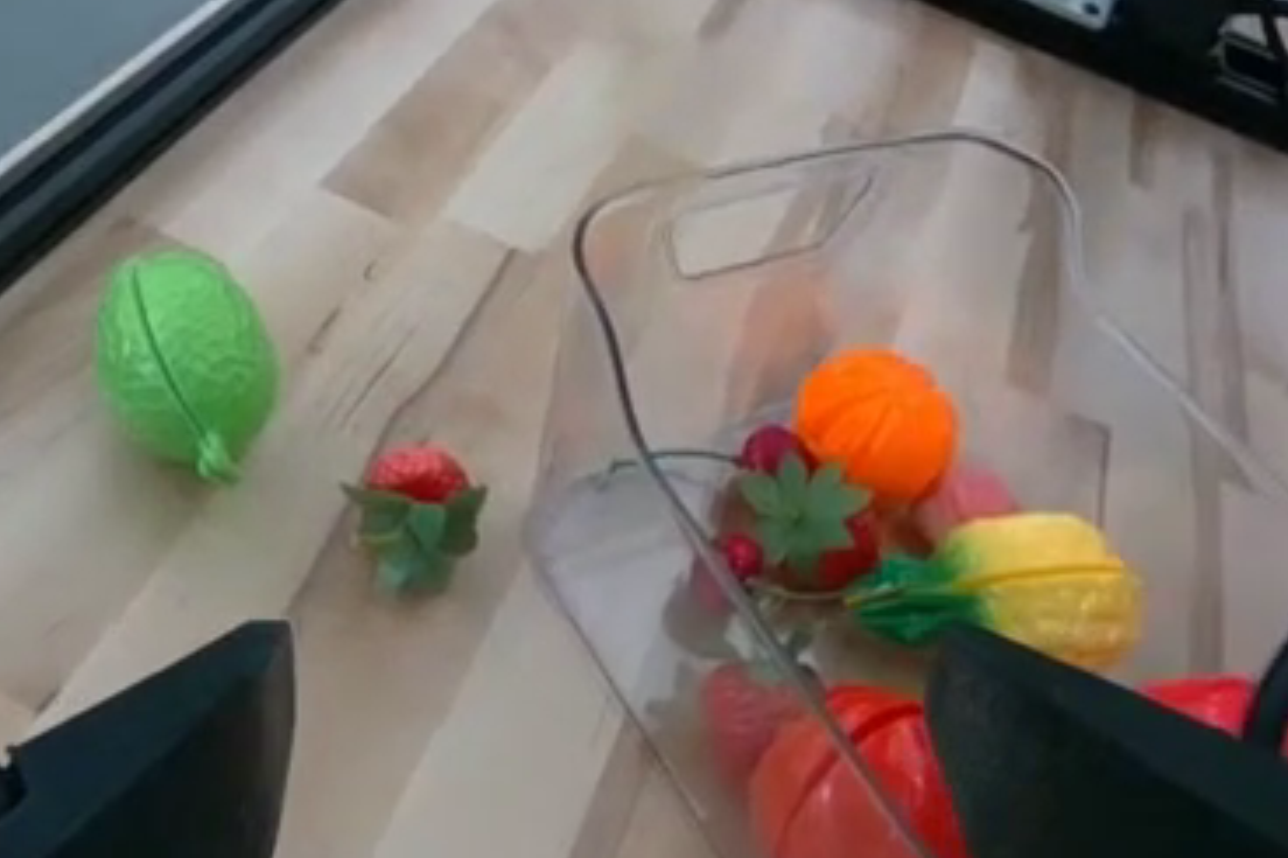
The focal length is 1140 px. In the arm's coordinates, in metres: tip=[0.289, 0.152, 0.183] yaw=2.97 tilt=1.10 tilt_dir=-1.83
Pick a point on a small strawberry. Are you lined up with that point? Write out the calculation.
Small strawberry: pixel (414, 499)
Going straight down, the gripper lands: below the picture
Error right in the picture ~ -0.014 m
Error up in the picture ~ 0.143 m
Picture right, in the arm's axes = (cos(yaw), sin(yaw)) = (cos(2.97), sin(2.97)) = (-0.985, 0.171)
Picture up, in the arm's axes = (-sin(yaw), cos(yaw)) = (-0.171, -0.985)
Move = error right * picture right + error up * picture up = -0.014 * (-0.985, 0.171) + 0.143 * (-0.171, -0.985) = (-0.011, -0.143) m
Goal = tip + move = (0.289, 0.152) + (-0.011, -0.143) = (0.278, 0.009) m
Length of the move = sqrt((-0.011)**2 + (-0.143)**2) = 0.143 m
Lined up (within 0.02 m)? 0.143 >= 0.02, so no
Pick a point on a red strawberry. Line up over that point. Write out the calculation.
Red strawberry: pixel (750, 705)
Going straight down, the gripper lands: below the picture
Error right in the picture ~ 0.076 m
Error up in the picture ~ 0.093 m
Picture right, in the arm's axes = (cos(yaw), sin(yaw)) = (cos(2.97), sin(2.97)) = (-0.985, 0.171)
Picture up, in the arm's axes = (-sin(yaw), cos(yaw)) = (-0.171, -0.985)
Move = error right * picture right + error up * picture up = 0.076 * (-0.985, 0.171) + 0.093 * (-0.171, -0.985) = (-0.091, -0.079) m
Goal = tip + move = (0.289, 0.152) + (-0.091, -0.079) = (0.198, 0.073) m
Length of the move = sqrt((-0.091)**2 + (-0.079)**2) = 0.121 m
Lined up already (within 0.02 m)? 0.121 >= 0.02, so no
